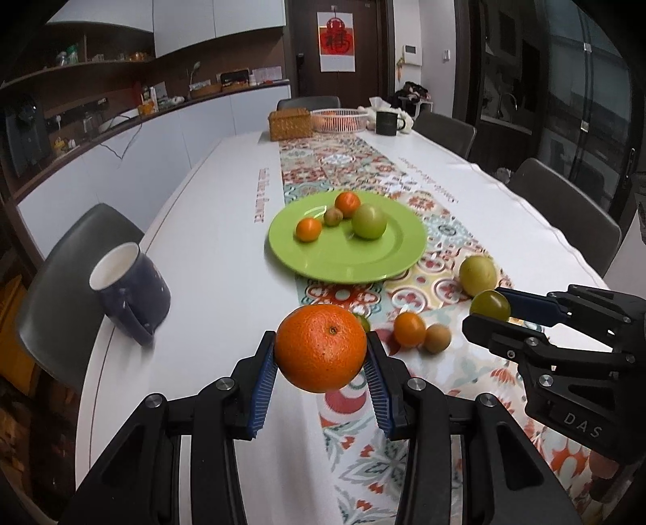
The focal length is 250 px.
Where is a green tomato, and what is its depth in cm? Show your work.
Location: (369, 222)
Edge pixels: (352, 215), (385, 229)
Size in pixels = sqrt((385 - 352)^2 + (229 - 215)^2) = 36 px
Physical size: about 4.8 cm
Depth = focal length * physical size / size in pixels = 250 * 4.8 / 36 = 33.3 cm
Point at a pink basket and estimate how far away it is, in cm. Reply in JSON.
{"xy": [339, 118], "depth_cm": 80.1}
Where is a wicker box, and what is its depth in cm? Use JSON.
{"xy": [290, 122], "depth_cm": 77.0}
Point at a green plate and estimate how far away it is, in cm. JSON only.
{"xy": [388, 258], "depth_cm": 29.5}
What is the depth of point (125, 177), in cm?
85.0
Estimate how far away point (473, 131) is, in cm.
62.7
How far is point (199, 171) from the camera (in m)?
0.651
